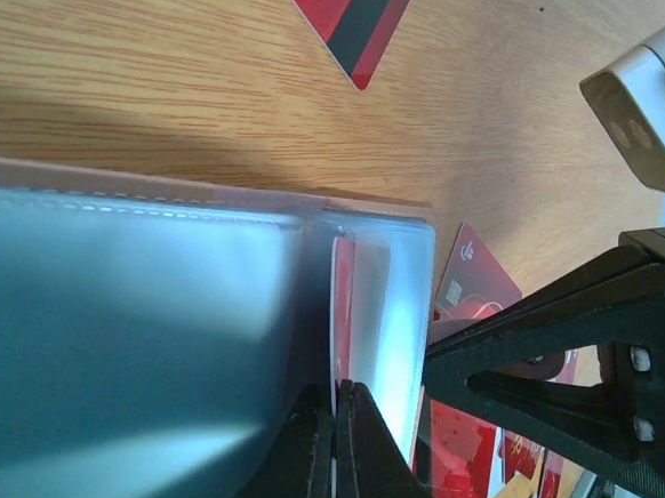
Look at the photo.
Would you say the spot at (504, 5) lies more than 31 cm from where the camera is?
No.
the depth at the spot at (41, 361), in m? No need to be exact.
0.07 m.
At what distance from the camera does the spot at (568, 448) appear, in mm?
134 mm.
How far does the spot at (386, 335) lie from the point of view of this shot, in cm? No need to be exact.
13 cm.
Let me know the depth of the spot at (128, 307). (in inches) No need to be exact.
3 in.
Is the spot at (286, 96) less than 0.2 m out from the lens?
Yes.
